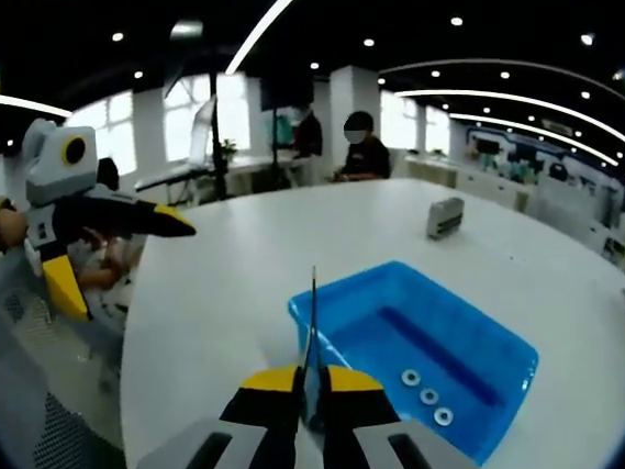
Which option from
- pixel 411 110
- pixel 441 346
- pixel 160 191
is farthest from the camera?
pixel 411 110

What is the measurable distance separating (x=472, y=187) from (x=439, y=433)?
2.63 metres

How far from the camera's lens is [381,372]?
0.515 feet

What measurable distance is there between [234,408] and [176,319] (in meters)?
0.20

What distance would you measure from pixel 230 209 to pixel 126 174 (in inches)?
154.59

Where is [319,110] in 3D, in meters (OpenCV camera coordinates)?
(0.136, -2.482, 4.198)

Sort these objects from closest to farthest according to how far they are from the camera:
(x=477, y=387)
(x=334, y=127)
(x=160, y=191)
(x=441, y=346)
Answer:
1. (x=477, y=387)
2. (x=441, y=346)
3. (x=160, y=191)
4. (x=334, y=127)

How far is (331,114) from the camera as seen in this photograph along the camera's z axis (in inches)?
169.07

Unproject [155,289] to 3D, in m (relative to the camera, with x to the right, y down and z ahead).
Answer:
(-0.217, 0.072, 0.264)

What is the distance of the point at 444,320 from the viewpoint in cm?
16.9

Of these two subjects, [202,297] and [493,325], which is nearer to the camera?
[493,325]

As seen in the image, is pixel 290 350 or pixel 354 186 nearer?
pixel 290 350

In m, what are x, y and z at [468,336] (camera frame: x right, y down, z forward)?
(0.128, 0.080, 0.146)

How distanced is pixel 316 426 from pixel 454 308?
0.458 feet

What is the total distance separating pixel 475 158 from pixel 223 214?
201.93 inches

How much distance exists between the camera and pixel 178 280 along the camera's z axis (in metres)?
0.28

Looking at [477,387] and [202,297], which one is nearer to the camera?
[477,387]

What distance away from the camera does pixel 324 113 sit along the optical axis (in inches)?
167.56

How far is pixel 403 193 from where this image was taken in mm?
764

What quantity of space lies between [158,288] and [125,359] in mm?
129

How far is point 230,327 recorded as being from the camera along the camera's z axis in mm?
210

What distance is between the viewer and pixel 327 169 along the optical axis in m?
4.49

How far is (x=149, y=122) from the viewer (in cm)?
293.3
